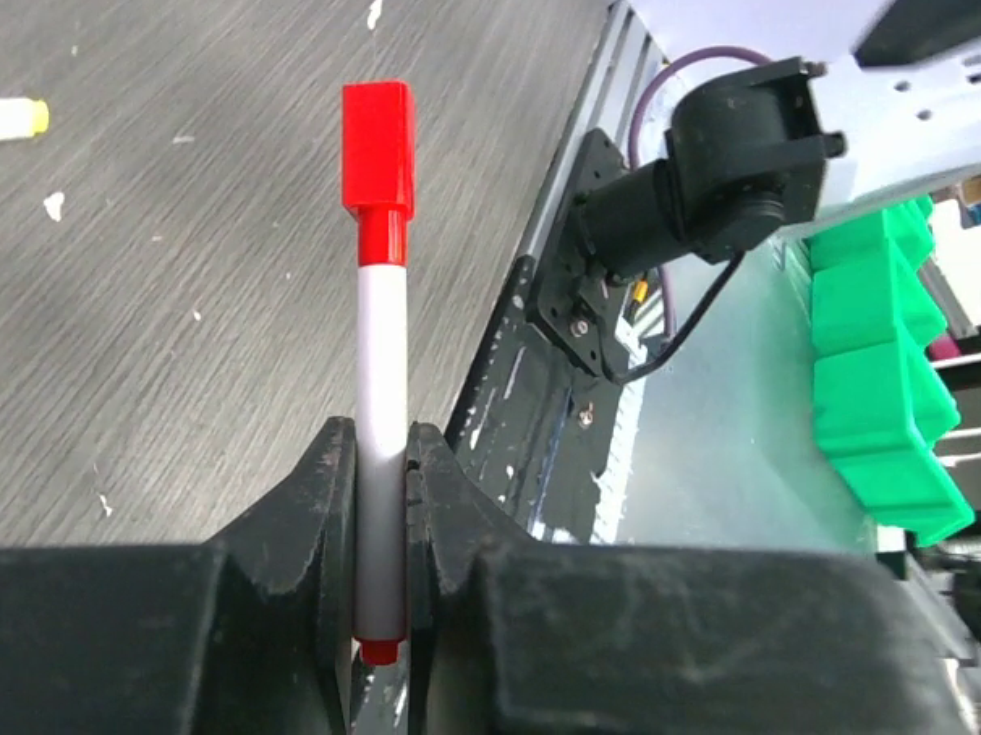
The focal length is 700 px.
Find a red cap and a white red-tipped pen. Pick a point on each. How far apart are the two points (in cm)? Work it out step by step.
Red cap: at (376, 167), depth ≈ 12.7 cm
White red-tipped pen: at (376, 123), depth ≈ 12.7 cm
Difference in the image plane ≈ 0.8 cm
Depth difference = 12.7 - 12.7 = 0.0 cm
Straight-line distance = √(difference in the image plane² + depth difference²) = √(0.8² + 0.0²) = 0.8 cm
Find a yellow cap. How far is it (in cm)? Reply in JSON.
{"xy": [38, 104], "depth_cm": 24.1}
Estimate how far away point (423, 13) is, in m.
0.429
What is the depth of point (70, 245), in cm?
24.6
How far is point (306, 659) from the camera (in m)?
0.067
